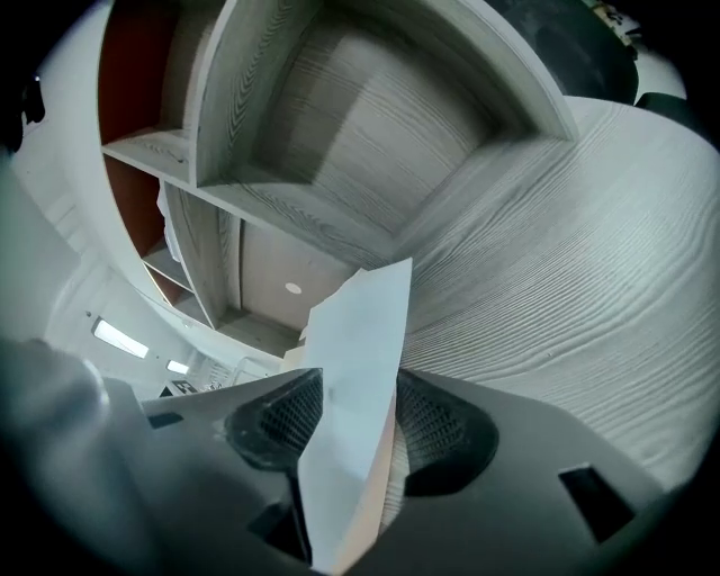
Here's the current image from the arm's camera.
what is distance between the surface at (336,161) and the surface at (412,191)
A. 19.1 centimeters
B. 12.6 centimeters

B

what is distance between the surface at (370,261) and the surface at (420,241)
A. 7.1 centimeters
B. 2.9 centimeters
C. 4.6 centimeters

A

what is distance between the surface at (390,245) and the surface at (486,192)
A. 8.5 centimeters
B. 16.3 centimeters
C. 31.2 centimeters
D. 59.8 centimeters

B

For this image, determine the depth of the surface at (412,191).
A. 50.0 centimeters
B. 24.3 centimeters
C. 103.2 centimeters
D. 212.8 centimeters

B

